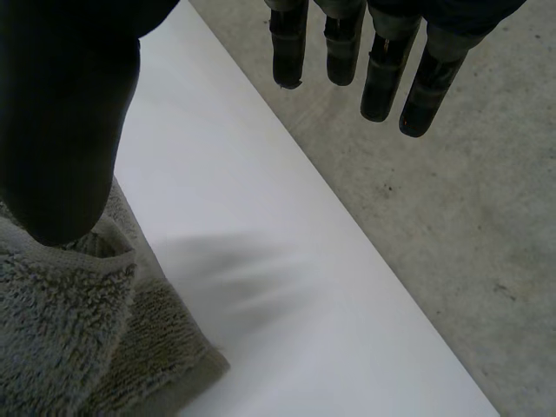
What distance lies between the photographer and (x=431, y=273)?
508 mm

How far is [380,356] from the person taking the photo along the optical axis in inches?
13.45

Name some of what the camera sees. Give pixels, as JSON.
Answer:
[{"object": "towel", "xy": [69, 339]}]

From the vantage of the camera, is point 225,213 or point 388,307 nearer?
point 225,213

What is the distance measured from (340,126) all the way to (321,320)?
0.37 meters

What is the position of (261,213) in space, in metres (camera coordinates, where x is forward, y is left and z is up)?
(0.378, 0.015, -0.008)

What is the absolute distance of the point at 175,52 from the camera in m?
0.52

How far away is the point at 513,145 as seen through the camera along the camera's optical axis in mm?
449

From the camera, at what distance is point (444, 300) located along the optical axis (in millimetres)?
498

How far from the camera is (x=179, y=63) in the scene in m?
0.50

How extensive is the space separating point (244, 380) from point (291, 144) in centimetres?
46.0

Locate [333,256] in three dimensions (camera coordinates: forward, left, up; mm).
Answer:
(427, -72, -64)

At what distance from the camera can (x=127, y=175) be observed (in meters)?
0.28

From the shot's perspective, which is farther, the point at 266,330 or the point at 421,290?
the point at 421,290

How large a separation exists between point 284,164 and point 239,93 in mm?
170

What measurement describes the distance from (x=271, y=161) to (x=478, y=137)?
29.1 centimetres

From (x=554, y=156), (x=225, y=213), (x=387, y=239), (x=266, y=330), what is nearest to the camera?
(x=266, y=330)

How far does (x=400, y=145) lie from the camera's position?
1.749 ft
